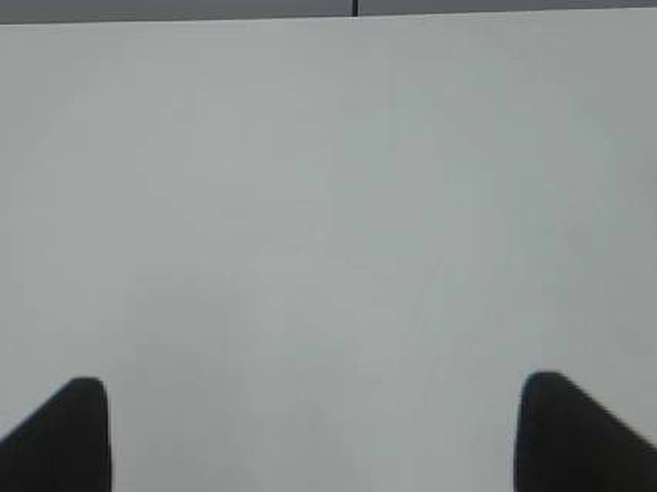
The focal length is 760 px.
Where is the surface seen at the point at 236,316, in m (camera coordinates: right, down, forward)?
(-0.055, 0.043, 0.458)

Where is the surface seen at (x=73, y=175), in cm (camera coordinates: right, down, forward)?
(-18.5, -5.1, 54.1)

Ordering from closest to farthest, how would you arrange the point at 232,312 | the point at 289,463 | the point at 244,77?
1. the point at 289,463
2. the point at 232,312
3. the point at 244,77

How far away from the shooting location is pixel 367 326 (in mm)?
459

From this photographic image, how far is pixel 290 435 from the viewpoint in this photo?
405 millimetres

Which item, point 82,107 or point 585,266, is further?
point 82,107

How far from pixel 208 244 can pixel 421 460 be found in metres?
0.20

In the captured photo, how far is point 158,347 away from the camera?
1.437 ft

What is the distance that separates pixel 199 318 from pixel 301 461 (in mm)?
110

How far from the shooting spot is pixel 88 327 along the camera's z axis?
446 mm

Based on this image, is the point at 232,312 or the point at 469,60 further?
the point at 469,60

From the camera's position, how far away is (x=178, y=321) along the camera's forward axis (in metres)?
0.45

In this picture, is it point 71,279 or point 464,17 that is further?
point 464,17

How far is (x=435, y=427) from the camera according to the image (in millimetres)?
414

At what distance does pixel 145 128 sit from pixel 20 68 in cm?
14.5

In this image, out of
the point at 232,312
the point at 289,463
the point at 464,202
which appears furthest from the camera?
the point at 464,202

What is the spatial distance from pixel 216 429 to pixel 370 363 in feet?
0.31

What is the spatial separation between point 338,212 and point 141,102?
0.663 feet

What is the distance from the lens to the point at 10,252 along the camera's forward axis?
19.10 inches

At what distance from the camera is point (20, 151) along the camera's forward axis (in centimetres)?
55.6

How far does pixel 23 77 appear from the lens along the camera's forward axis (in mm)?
626

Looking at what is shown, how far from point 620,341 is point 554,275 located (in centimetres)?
5.8

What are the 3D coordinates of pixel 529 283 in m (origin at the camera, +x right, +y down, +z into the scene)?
(0.127, 0.023, 0.489)
